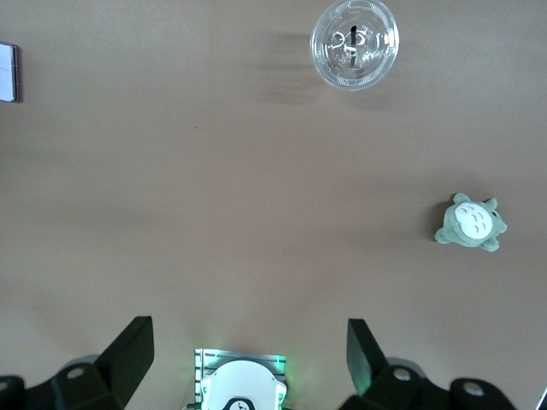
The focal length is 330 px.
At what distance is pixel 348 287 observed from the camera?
64.9 cm

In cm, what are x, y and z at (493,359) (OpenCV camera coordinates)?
(46.8, 32.9, 70.4)

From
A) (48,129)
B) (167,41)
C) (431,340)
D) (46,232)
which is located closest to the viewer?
(167,41)

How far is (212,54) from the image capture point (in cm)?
51.2

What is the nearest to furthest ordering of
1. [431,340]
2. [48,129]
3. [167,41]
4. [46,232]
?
1. [167,41]
2. [48,129]
3. [46,232]
4. [431,340]

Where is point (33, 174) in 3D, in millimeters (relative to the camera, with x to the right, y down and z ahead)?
(-431, -56, 583)

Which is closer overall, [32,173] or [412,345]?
[32,173]

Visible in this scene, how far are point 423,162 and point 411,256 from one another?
0.592 feet

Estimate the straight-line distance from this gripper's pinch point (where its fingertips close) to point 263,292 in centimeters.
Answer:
50.6

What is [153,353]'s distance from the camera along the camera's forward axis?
0.15 metres

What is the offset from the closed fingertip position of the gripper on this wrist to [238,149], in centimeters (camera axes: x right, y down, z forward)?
(-5.3, -15.7, 39.8)

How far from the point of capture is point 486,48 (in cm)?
50.0

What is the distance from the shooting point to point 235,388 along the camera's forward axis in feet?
2.10

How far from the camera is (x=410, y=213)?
595 millimetres

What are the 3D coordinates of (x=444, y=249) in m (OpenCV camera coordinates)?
(0.316, 0.082, 0.618)

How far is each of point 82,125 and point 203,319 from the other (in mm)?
430

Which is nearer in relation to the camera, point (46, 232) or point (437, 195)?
point (437, 195)

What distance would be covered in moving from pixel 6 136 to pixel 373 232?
665 mm

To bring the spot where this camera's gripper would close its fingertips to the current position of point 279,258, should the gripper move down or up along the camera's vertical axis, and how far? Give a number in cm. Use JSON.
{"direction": "down", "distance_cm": 3.9}

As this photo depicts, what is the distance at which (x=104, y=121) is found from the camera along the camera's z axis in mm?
550

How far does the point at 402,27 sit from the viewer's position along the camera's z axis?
0.49 metres

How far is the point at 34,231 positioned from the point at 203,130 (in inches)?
15.24

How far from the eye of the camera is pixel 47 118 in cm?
54.9

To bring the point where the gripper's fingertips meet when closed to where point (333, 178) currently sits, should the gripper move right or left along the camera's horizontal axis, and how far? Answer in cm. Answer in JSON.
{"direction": "right", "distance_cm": 11.2}

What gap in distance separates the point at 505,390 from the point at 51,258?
1006 mm

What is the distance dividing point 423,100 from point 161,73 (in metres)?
0.42

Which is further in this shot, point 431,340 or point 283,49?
point 431,340
